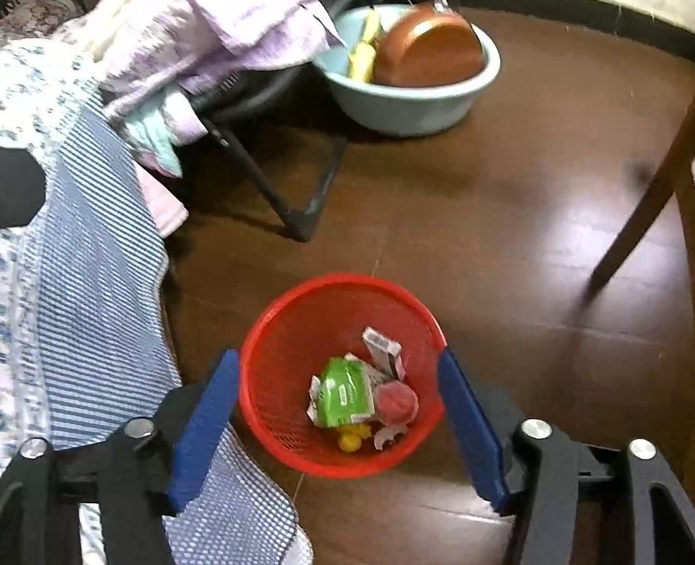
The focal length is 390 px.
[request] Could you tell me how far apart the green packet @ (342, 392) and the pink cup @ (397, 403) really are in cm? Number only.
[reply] 6.7
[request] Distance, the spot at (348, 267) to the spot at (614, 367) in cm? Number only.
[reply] 45.6
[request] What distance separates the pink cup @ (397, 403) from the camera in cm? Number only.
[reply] 44.9
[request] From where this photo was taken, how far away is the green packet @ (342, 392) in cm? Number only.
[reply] 45.3
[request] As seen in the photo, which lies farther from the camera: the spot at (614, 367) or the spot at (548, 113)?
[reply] spot at (548, 113)
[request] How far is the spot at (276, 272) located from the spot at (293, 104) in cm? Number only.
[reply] 45.8
